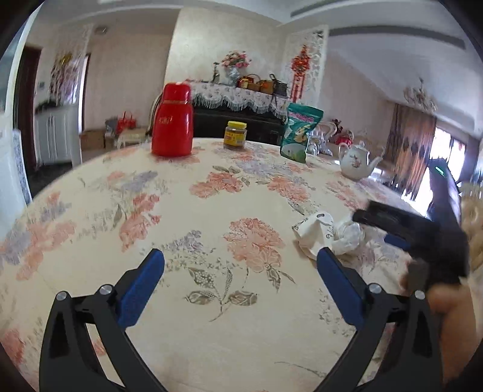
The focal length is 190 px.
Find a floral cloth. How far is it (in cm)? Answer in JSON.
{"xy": [210, 96], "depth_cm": 207.3}
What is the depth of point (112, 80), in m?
2.485
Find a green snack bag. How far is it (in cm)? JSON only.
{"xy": [304, 118], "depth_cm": 69.2}
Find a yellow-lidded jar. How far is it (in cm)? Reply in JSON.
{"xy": [235, 132], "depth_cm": 70.0}
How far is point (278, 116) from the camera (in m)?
2.540
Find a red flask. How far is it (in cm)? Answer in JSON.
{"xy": [173, 120], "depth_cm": 49.5}
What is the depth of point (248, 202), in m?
0.367
